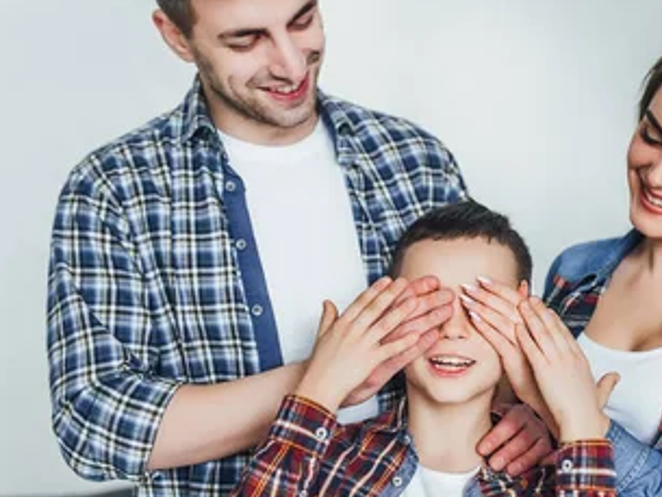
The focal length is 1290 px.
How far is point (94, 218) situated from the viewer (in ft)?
4.89

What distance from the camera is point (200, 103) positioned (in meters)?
1.59

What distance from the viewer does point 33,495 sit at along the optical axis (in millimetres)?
3165

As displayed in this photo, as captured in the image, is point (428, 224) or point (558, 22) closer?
point (428, 224)

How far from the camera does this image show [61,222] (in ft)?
4.91

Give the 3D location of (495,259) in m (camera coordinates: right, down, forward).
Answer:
(0.19, 0.01, 1.48)

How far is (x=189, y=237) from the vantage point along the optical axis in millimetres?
1522

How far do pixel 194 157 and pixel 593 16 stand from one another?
6.06ft

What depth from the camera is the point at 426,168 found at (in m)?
1.67

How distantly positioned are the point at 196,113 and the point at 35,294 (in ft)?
5.48

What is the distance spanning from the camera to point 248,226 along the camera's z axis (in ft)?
5.07

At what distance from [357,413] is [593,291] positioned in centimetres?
36

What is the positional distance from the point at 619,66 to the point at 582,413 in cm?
200

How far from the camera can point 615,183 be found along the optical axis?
3.18 m

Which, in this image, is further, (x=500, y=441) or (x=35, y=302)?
(x=35, y=302)

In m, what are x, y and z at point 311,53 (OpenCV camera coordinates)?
(-0.02, -0.23, 1.55)

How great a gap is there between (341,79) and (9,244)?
2.87 ft

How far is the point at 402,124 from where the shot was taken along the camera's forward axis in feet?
5.55

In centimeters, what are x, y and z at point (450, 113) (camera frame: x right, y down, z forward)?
(29, -33, 316)

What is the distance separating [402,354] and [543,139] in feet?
6.20

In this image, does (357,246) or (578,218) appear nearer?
(357,246)
